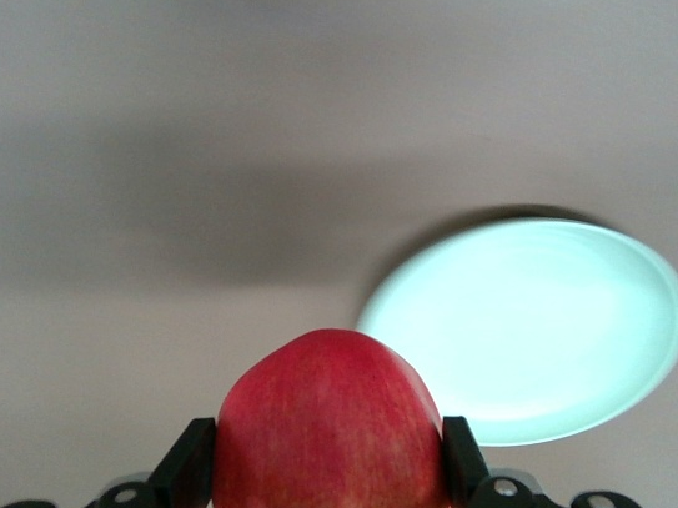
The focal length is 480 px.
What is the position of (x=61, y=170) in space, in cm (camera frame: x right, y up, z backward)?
(-17.6, 5.3, -31.3)

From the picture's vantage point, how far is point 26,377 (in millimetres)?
433

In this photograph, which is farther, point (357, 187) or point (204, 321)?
point (204, 321)

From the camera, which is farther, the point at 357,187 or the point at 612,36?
the point at 357,187

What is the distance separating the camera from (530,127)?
27.5cm

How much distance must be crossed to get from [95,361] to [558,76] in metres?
0.406

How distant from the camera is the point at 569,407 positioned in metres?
0.387

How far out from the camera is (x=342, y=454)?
12.7 centimetres

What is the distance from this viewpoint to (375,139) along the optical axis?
0.286 metres

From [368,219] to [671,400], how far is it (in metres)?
0.314

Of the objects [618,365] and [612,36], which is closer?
[612,36]

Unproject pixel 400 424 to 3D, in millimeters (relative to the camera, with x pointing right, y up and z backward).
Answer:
(17, -48, -135)

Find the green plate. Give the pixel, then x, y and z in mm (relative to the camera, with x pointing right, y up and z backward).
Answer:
[532, 331], at (146, -58, -356)

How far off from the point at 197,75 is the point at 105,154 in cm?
8.2

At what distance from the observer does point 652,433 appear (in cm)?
42.3

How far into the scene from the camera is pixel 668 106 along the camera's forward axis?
261mm

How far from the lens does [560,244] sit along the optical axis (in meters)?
0.312

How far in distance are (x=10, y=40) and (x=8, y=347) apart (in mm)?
260

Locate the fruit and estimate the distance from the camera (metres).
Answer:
(327, 437), 0.129 metres
